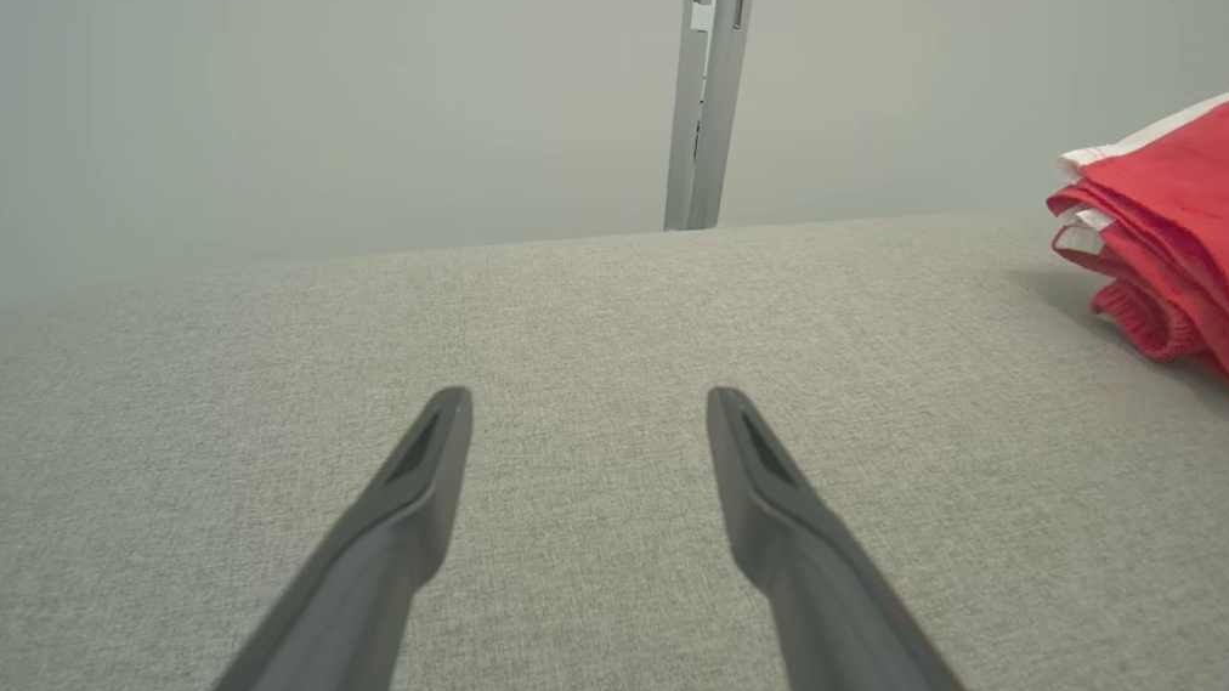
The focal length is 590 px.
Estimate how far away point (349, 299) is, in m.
0.346
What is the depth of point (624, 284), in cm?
35.3
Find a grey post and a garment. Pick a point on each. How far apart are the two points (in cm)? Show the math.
Grey post: at (717, 94), depth: about 67.1 cm
Garment: at (1218, 234), depth: about 24.9 cm
Offset across the image: about 28.2 cm
Depth offset = 67.1 - 24.9 = 42.2 cm
Distance = sqrt(offset across the image^2 + depth offset^2) = sqrt(28.2^2 + 42.2^2) = 50.8 cm
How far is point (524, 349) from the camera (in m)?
0.292
